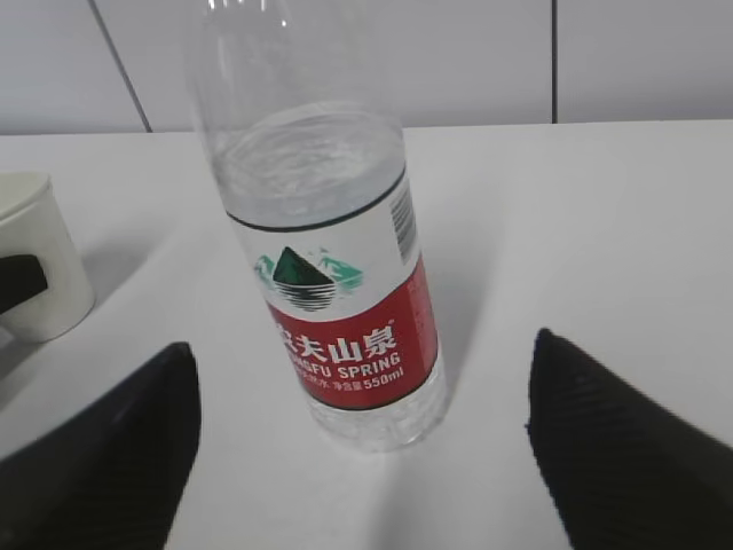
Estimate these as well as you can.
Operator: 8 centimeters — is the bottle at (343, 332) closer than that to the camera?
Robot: No
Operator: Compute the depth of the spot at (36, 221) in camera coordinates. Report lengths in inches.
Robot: Approximately 12.8 inches
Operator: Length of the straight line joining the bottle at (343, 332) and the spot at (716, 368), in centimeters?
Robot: Approximately 17.5 centimeters
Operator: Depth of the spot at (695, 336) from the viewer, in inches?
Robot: Approximately 10.6 inches
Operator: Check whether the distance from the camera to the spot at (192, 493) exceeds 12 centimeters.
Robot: Yes
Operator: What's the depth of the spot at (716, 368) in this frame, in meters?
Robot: Approximately 0.253 meters
